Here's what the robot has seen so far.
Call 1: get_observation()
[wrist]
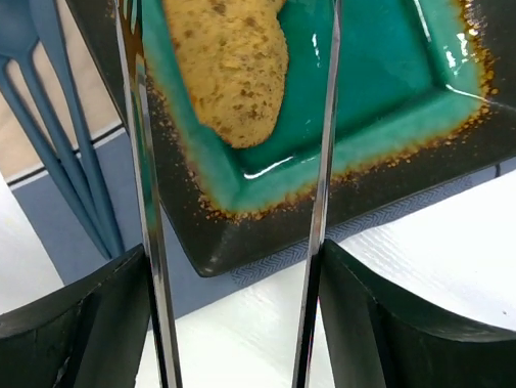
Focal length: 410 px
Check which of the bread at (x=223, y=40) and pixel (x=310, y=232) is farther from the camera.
Pixel (x=310, y=232).

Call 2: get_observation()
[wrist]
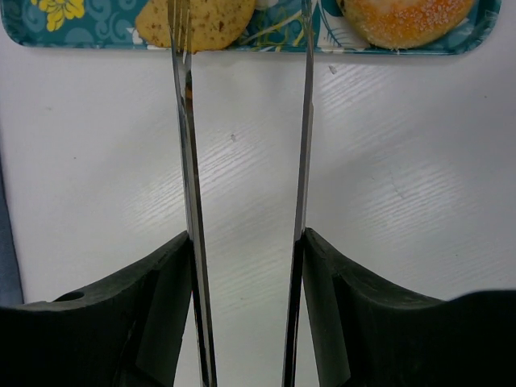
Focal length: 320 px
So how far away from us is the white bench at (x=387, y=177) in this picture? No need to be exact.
237 millimeters.

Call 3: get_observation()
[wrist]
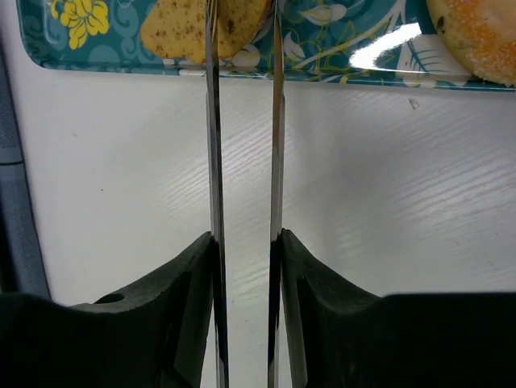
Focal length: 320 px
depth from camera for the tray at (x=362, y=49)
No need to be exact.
176 millimeters.

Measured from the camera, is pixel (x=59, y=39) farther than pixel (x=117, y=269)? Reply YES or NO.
NO.

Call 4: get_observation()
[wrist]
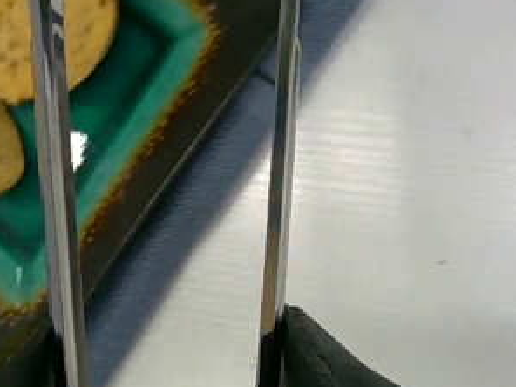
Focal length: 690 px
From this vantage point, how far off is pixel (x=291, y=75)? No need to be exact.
271 millimeters.

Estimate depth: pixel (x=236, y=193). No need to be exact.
287 millimeters.

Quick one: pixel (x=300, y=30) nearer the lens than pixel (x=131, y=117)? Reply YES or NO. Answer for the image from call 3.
YES.

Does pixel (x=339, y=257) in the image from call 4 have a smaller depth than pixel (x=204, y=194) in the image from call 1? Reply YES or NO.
NO.

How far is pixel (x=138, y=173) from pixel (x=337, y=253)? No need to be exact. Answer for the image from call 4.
86 millimeters.

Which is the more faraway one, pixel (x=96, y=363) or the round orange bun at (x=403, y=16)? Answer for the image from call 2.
The round orange bun at (x=403, y=16).

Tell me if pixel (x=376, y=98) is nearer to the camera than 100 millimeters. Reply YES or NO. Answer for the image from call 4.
NO.

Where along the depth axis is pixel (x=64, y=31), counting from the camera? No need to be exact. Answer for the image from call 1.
224 millimeters.

